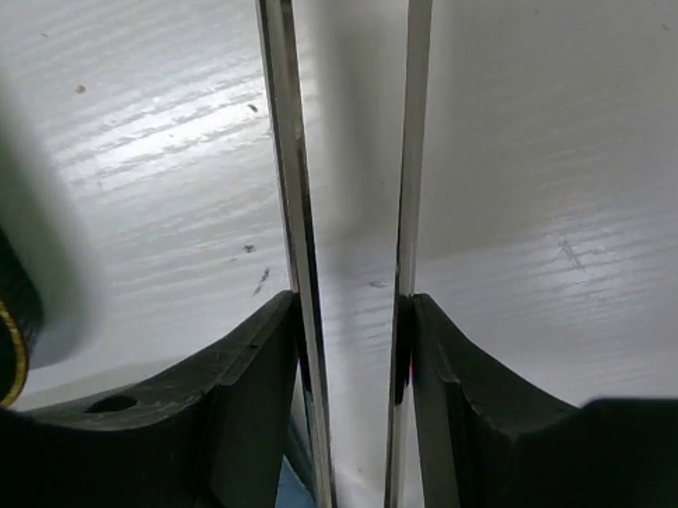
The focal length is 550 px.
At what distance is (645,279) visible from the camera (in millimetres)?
157

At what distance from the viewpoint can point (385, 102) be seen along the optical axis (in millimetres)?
146

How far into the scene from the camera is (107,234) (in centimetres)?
17.2

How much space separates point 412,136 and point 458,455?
10.2 centimetres

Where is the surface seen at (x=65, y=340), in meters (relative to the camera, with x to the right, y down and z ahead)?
(-0.091, 0.029, 0.190)

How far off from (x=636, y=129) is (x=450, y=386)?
10.1cm

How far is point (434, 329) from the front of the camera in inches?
4.40

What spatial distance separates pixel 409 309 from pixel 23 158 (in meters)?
0.121

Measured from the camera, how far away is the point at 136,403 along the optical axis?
0.077 m

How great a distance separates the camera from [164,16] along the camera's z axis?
0.143 m

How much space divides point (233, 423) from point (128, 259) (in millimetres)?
104

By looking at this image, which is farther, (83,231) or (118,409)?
(83,231)

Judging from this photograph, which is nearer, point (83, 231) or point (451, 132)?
point (451, 132)

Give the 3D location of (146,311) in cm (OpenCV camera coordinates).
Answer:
(-6.2, 1.8, 18.2)

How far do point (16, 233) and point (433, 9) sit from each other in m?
0.141

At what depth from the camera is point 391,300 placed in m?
0.171

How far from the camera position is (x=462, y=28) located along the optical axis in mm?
136

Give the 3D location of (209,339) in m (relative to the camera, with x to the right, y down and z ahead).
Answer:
(-0.042, 0.028, 0.184)

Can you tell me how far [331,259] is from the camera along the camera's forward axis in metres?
0.167

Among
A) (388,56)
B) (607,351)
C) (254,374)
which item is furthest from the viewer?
(607,351)

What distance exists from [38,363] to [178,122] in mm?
102

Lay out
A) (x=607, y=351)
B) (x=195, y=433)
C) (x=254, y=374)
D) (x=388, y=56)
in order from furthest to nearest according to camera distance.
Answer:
(x=607, y=351), (x=388, y=56), (x=254, y=374), (x=195, y=433)

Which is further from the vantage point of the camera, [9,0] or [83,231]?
[83,231]
